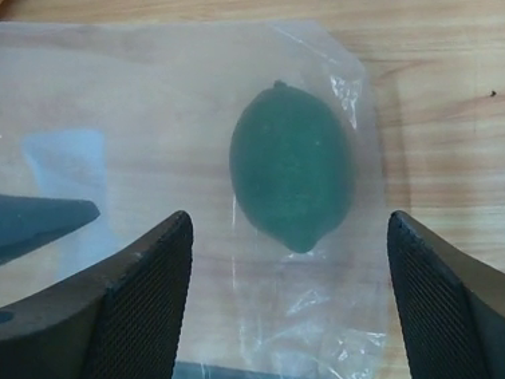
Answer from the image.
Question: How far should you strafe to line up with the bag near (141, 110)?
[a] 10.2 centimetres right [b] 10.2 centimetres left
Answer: [b] 10.2 centimetres left

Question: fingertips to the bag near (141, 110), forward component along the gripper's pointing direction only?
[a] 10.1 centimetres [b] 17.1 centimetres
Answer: [b] 17.1 centimetres

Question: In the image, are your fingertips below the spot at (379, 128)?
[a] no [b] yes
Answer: [b] yes

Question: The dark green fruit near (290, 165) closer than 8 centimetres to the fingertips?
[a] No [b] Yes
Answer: [a] No

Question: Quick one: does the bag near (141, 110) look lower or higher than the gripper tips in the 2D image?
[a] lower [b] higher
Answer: [b] higher

